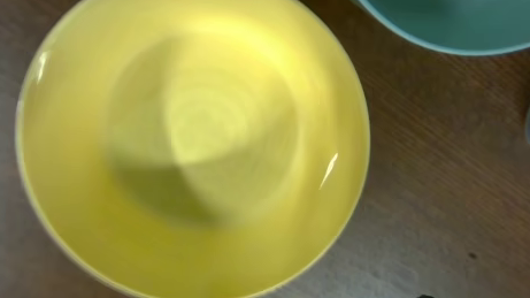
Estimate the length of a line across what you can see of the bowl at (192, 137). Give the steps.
True size ≈ 11.7 cm
Edges: (16, 142), (368, 142)
Size in the image = 368 - 16 = 352 px
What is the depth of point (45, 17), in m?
0.15
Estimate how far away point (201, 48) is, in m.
0.16
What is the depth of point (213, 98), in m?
0.17
